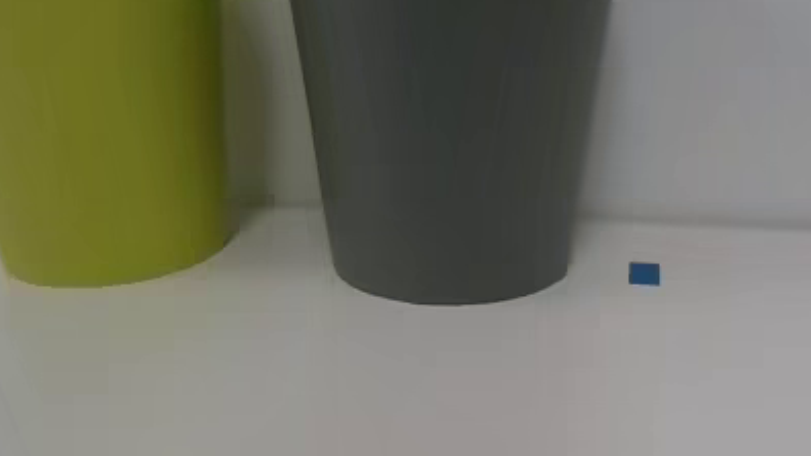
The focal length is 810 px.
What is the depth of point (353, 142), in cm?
44.0
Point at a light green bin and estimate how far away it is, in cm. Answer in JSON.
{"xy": [84, 84], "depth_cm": 45.3}
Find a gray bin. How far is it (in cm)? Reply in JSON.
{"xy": [449, 76], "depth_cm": 40.3}
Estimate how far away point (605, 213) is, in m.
0.600
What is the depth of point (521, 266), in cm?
46.2
